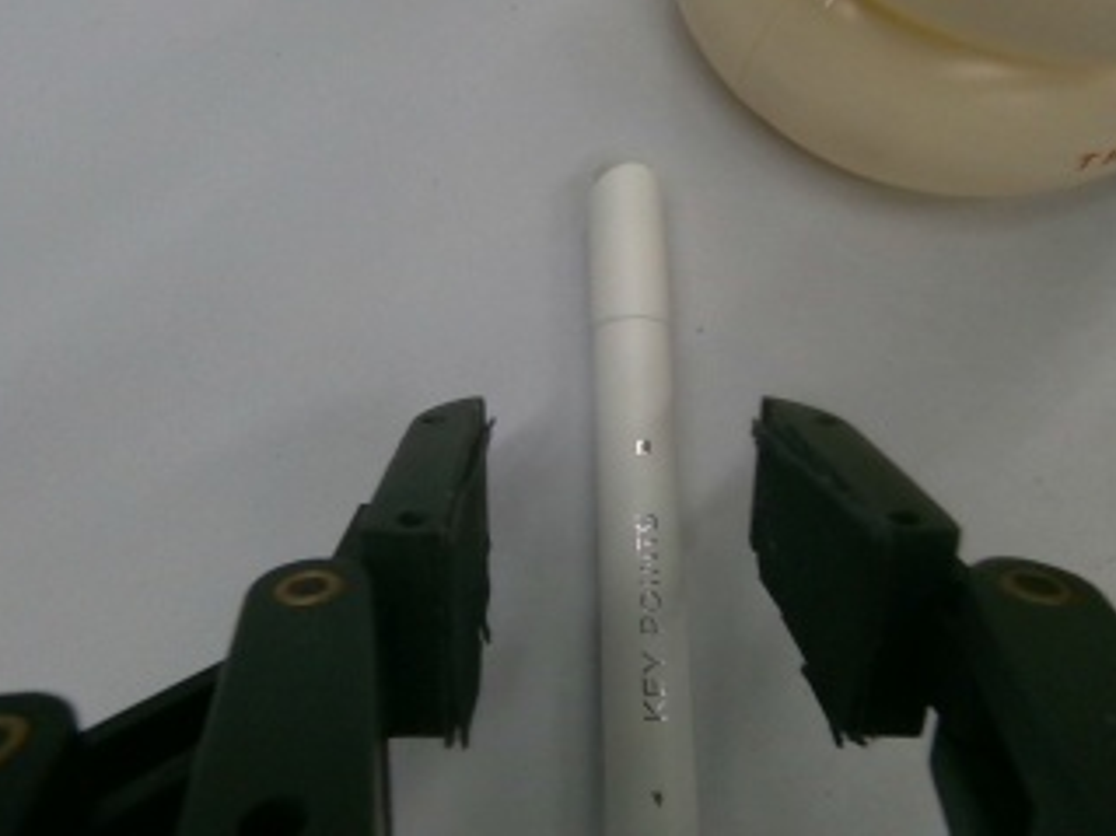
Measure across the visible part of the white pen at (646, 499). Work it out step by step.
Physical size ≈ 1.1 cm
Edge pixels: (599, 501), (672, 499)
Size in the image = sqrt((672 - 599)^2 + (501 - 499)^2) = 73 px
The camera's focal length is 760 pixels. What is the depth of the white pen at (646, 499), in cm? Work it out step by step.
Depth = focal length * physical size / size in the image = 760 * 1.1 / 73 = 11.5 cm
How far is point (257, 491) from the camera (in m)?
0.121
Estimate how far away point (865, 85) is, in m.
0.108
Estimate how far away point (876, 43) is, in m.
0.103
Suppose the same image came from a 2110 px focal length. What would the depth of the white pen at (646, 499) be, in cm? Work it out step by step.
Depth = focal length * physical size / size in the image = 2110 * 1.1 / 73 = 31.8 cm
